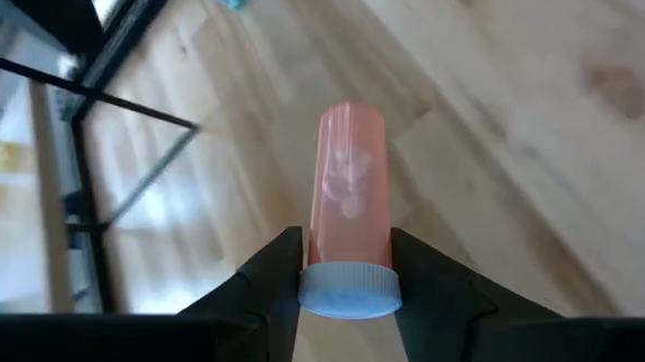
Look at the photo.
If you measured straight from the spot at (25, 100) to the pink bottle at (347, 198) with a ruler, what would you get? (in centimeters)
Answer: about 26.2 centimetres
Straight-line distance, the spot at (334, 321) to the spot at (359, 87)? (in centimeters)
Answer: about 16.8 centimetres
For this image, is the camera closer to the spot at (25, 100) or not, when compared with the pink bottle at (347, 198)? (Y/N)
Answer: N
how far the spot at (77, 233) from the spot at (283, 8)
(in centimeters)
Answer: about 37.6 centimetres
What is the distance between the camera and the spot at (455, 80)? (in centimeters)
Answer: about 22.5 centimetres
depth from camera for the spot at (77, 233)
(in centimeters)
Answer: about 44.6 centimetres
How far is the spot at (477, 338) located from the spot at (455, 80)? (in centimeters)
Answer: about 19.7 centimetres
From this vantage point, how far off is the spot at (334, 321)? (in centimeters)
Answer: about 24.7 centimetres
